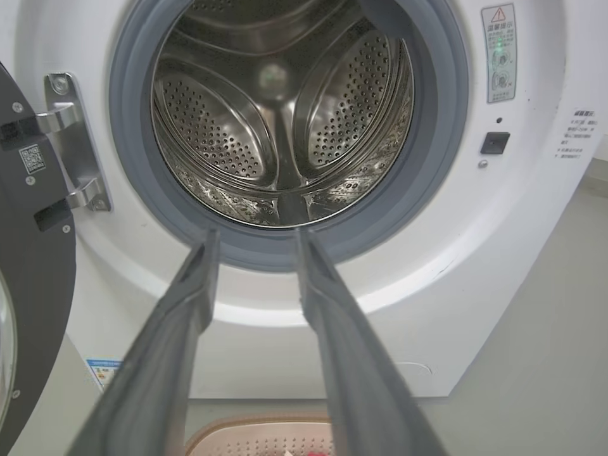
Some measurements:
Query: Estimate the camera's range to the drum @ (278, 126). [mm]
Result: ~671 millimetres
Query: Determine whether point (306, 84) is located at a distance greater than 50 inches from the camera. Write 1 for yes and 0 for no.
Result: 0
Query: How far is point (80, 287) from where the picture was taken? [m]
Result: ~0.363 metres
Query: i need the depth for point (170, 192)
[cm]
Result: ~34.7 centimetres
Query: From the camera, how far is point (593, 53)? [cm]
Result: ~27.2 centimetres
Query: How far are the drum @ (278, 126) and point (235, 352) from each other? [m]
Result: ~0.458 metres
